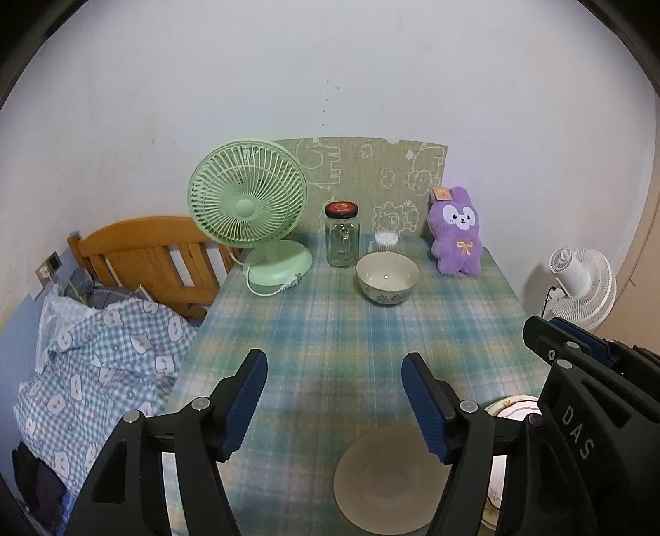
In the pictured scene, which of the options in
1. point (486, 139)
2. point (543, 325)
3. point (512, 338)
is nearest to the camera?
point (543, 325)

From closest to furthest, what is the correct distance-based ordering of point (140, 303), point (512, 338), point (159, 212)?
1. point (512, 338)
2. point (159, 212)
3. point (140, 303)

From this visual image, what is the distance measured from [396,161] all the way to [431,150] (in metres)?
0.096

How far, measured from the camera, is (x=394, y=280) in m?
0.511

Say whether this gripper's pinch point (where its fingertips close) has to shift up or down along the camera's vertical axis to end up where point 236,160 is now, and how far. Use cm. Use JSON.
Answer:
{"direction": "up", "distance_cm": 23.3}

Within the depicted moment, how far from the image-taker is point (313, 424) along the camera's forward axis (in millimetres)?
324

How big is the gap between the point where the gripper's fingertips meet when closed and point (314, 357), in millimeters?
296

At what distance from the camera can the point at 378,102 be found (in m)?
0.453

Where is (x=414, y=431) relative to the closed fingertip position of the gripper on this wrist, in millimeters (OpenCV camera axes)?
(92, 127, 113)

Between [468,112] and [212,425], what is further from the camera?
[468,112]

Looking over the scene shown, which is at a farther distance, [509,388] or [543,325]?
[509,388]

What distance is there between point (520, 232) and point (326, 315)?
65.6cm

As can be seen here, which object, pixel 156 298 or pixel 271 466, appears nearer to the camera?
pixel 271 466

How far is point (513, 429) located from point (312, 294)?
0.483 meters

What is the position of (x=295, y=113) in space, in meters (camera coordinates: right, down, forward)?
(-0.085, -0.403, 0.481)

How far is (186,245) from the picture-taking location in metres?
0.705

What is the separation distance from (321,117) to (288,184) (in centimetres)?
24.7

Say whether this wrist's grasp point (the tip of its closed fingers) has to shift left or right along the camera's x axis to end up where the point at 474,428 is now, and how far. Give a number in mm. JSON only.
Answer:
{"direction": "right", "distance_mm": 45}

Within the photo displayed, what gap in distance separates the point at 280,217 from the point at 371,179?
28.6 centimetres

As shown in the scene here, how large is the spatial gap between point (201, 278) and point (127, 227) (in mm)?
345

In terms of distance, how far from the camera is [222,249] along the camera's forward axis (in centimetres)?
69.8

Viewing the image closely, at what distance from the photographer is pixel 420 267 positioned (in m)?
0.589

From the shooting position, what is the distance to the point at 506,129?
0.437 metres

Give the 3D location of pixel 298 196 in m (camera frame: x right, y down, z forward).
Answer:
(-0.059, -0.159, 0.419)

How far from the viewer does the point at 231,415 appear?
0.234 feet

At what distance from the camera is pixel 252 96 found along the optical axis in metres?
0.448

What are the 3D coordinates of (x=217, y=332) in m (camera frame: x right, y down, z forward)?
(-0.227, 0.089, 0.455)
